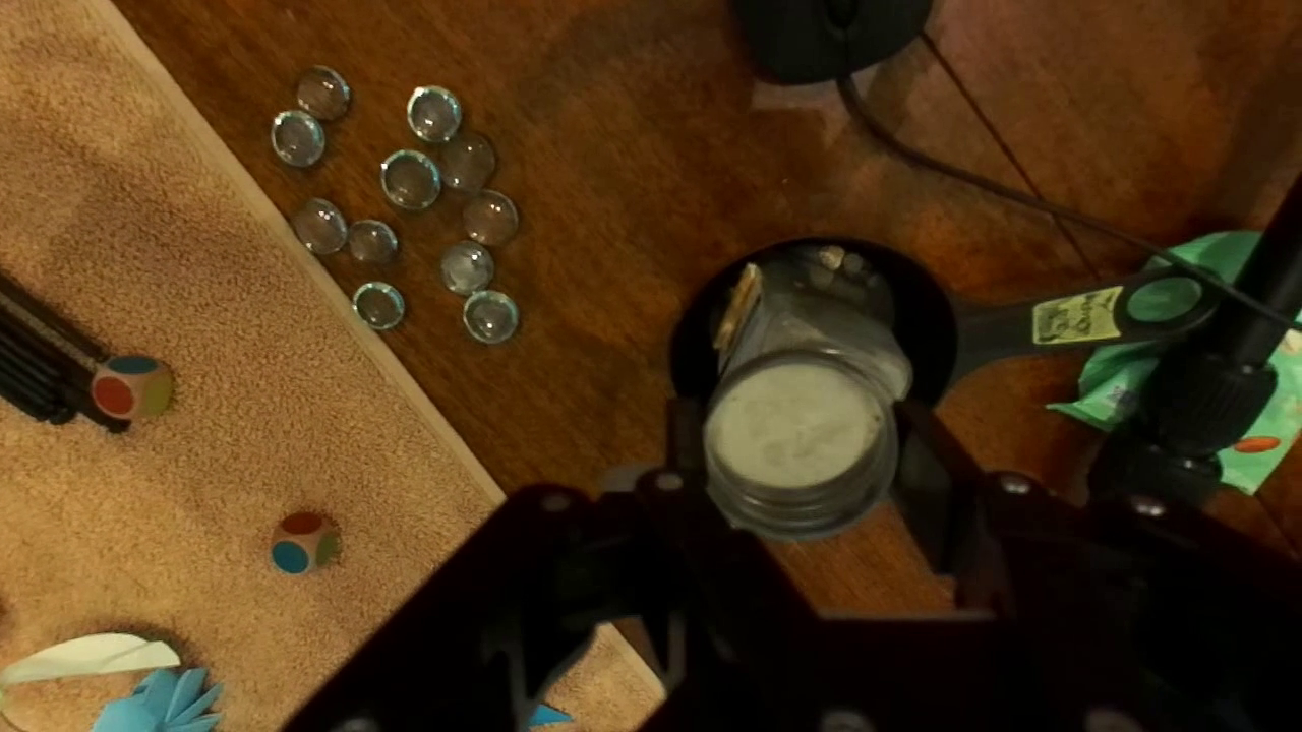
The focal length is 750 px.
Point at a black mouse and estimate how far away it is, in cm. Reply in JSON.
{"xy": [816, 39], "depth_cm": 22.7}
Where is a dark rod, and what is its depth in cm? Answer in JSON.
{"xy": [1241, 337], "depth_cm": 22.9}
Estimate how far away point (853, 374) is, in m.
0.164
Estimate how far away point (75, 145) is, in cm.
27.0
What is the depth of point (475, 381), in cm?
29.9
